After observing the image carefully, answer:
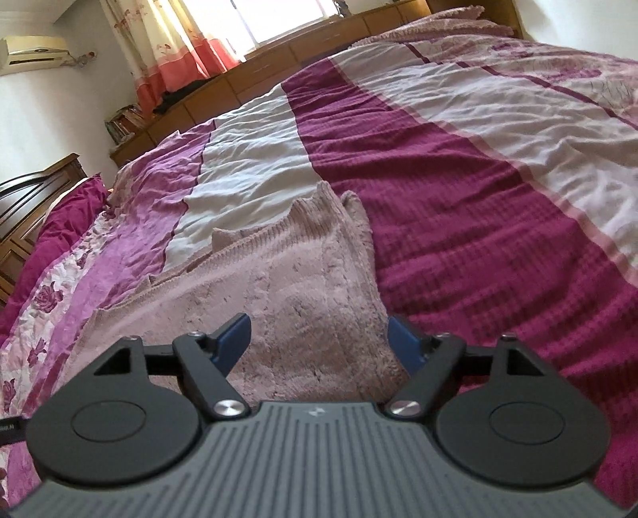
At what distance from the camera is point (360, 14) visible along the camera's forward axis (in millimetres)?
1827

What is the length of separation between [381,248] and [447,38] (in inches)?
32.36

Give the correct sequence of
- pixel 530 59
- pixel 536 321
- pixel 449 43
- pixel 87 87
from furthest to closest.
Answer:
1. pixel 87 87
2. pixel 449 43
3. pixel 530 59
4. pixel 536 321

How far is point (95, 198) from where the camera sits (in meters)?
1.103

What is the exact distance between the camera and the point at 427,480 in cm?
3.5

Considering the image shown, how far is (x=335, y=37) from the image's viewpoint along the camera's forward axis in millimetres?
1912

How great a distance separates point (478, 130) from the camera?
0.999 ft

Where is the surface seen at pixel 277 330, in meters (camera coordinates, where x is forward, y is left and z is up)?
(0.212, 0.029, -0.060)

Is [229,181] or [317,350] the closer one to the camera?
[317,350]

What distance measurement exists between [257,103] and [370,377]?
3.415ft

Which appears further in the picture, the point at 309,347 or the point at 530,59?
the point at 530,59

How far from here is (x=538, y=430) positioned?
3.9cm

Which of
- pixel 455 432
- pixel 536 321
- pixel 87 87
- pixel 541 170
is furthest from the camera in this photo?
pixel 87 87

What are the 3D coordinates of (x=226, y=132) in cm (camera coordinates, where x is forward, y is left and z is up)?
(85.9, 28.8, 36.6)

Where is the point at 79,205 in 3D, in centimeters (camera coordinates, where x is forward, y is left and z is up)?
(102.5, 108.1, 19.8)

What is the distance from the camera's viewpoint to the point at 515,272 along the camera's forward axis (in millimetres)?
168

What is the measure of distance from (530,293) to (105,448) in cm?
21.0

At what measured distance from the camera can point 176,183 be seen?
0.773 meters

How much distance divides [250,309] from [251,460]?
21.3 centimetres

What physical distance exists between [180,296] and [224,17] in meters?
2.850

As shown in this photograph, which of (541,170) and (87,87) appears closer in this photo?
(541,170)

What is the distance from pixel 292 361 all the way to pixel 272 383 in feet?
0.077

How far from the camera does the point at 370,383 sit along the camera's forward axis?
160 mm
